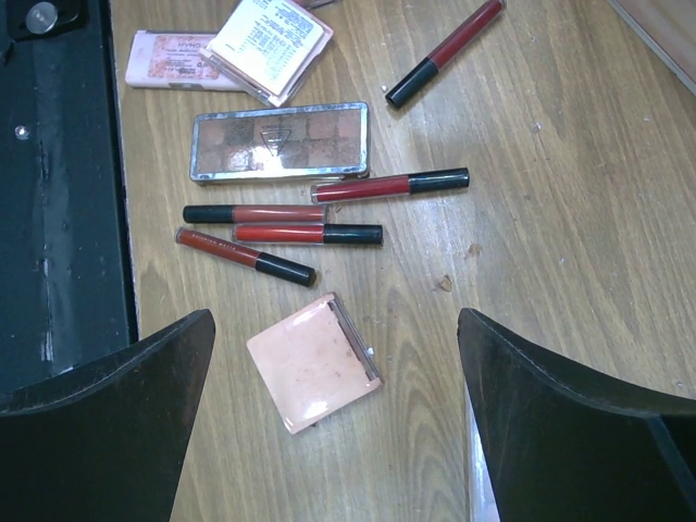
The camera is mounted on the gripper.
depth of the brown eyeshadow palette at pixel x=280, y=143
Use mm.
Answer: Roughly 301 mm
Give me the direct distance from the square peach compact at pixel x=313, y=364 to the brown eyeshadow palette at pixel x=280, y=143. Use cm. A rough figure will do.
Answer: Roughly 15 cm
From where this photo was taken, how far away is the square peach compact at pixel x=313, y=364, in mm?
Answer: Roughly 269 mm
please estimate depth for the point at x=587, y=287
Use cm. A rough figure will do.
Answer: Roughly 26 cm
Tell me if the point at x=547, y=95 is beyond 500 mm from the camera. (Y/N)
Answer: N
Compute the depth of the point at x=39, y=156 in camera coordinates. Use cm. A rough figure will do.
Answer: Roughly 34 cm
